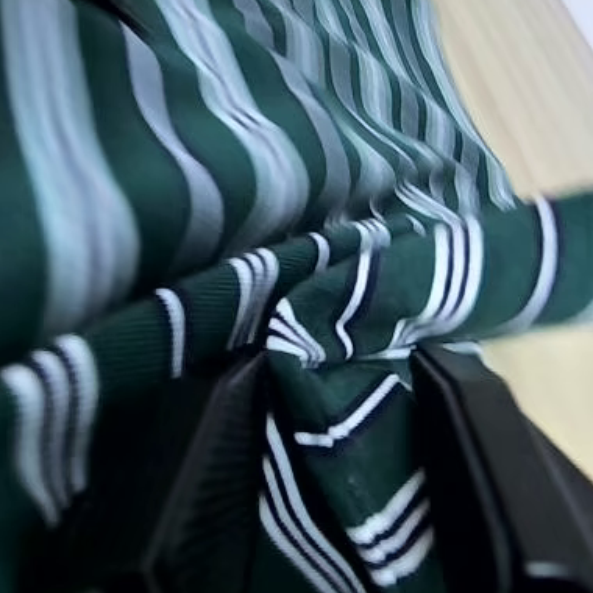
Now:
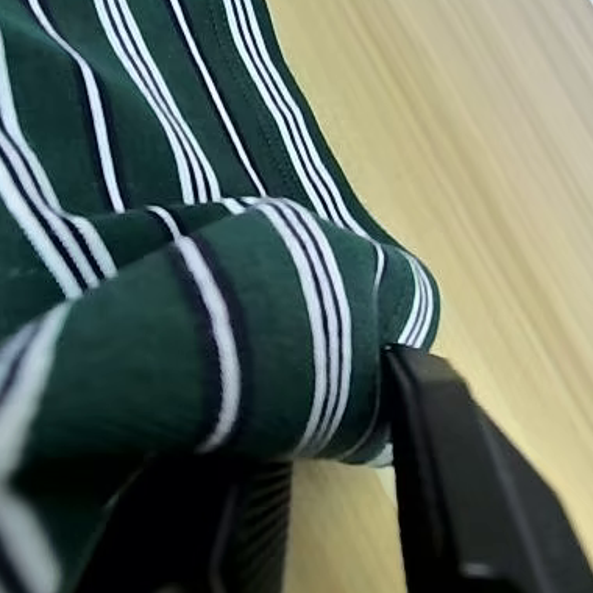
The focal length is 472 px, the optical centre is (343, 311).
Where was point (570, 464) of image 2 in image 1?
out of view
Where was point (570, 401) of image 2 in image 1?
out of view
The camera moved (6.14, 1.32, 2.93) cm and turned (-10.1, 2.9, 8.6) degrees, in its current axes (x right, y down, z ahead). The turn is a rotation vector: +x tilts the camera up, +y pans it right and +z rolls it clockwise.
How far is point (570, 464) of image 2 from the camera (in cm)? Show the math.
In image 1: out of view, so can't triangulate
Estimated depth ~ 17.1 cm
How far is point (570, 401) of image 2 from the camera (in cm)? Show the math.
In image 1: out of view, so can't triangulate
Estimated depth ~ 18.8 cm
